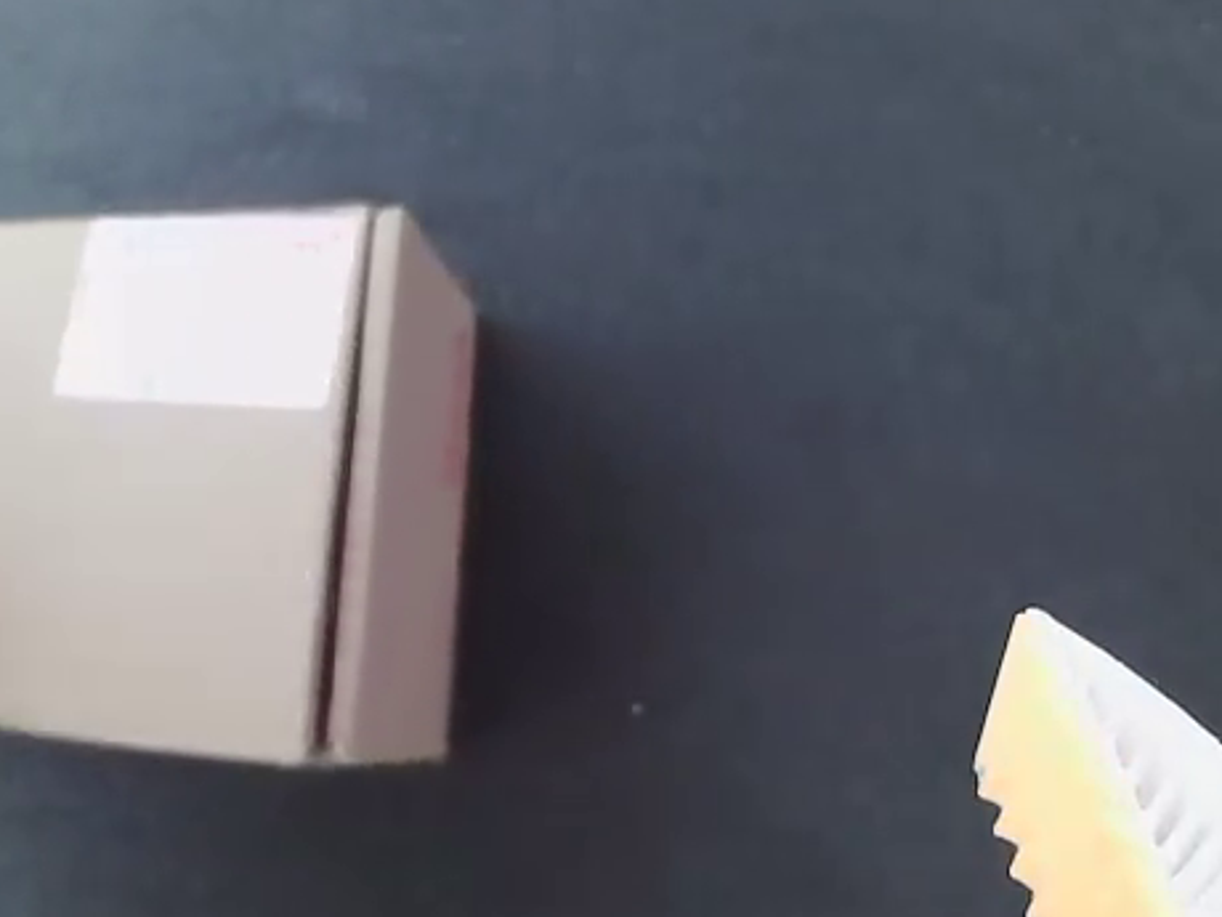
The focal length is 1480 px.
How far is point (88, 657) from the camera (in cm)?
32.2
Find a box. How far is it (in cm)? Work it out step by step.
Position in the image: (158, 447)
Opposite edges: (91, 740), (129, 218)
Apparent size = √((129 - 91)² + (740 - 218)²) = 523 px
Actual size ≈ 12.5 cm
Depth = focal length × actual size / apparent size = 1480 × 12.5 / 523 = 35.4 cm
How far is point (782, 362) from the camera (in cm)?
39.7
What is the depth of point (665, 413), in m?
0.40
